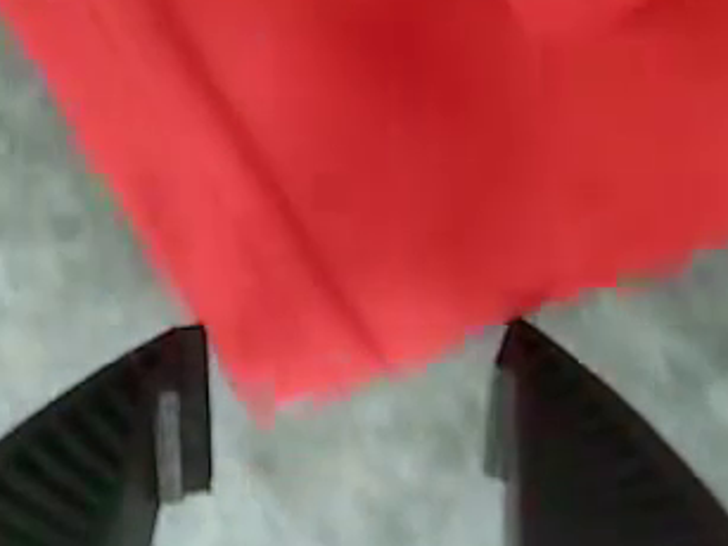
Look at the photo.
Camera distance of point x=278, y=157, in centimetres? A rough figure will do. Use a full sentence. Point x=278, y=157 sits 13 cm from the camera.
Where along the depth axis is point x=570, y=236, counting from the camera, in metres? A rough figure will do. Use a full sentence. Point x=570, y=236 lies at roughly 0.14 m from the camera.
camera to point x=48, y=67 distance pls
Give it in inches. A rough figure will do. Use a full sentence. Point x=48, y=67 lies at roughly 5 in from the camera.
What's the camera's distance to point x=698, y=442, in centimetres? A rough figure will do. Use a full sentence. Looking through the camera, point x=698, y=442 is about 16 cm away.
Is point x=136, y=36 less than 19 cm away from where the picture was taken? yes
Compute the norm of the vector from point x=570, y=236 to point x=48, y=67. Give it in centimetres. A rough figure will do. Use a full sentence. Measured point to point, point x=570, y=236 and point x=48, y=67 are 7 cm apart.
